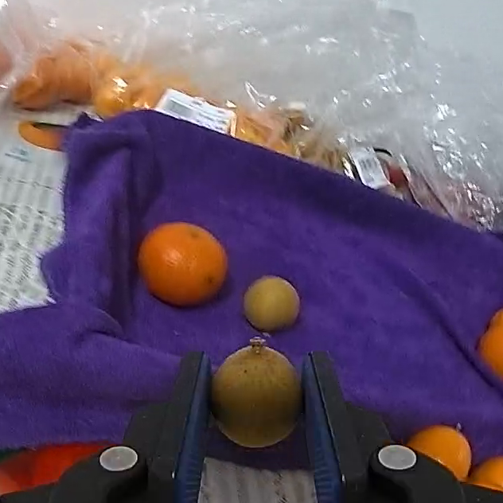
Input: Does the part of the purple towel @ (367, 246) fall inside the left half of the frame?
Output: no
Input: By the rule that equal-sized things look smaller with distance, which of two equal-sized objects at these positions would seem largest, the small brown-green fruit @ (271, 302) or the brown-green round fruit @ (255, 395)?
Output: the brown-green round fruit
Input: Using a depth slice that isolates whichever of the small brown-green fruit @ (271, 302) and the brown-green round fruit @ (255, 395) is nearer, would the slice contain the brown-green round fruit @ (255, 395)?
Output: yes
